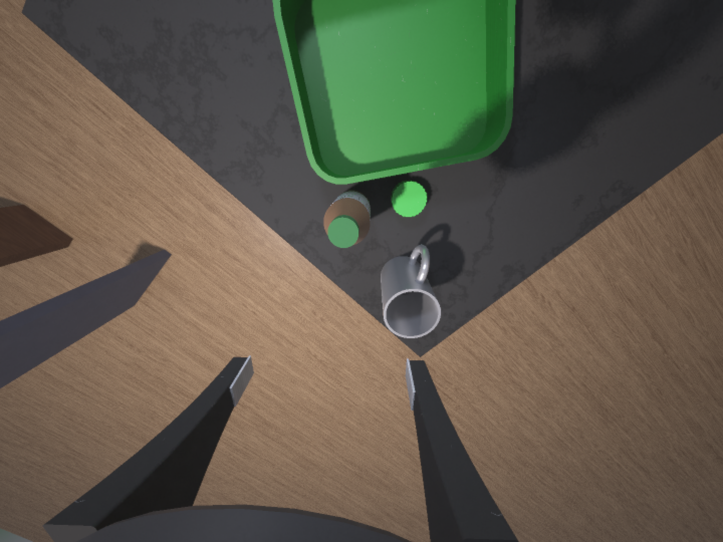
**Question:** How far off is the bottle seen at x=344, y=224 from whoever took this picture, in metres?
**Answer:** It's 0.259 metres away.

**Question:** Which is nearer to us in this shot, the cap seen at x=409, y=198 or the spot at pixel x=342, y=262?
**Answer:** The cap seen at x=409, y=198 sits closer.

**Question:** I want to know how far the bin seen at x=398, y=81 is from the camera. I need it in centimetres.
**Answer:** Its depth is about 32.9 centimetres.

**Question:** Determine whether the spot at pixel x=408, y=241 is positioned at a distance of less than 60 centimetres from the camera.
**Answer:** Yes

